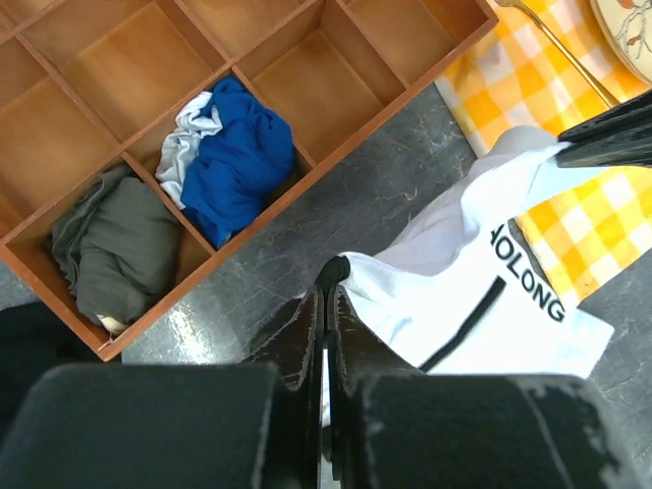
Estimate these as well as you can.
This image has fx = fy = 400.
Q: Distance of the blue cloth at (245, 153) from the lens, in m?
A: 0.243 m
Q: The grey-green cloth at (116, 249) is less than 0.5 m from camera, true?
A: yes
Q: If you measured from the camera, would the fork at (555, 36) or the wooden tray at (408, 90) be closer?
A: the wooden tray
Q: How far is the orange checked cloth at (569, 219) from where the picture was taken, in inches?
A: 13.5 in
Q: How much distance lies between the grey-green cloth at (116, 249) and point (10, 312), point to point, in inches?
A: 3.7 in
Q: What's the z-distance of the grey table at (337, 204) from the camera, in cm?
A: 30.8 cm
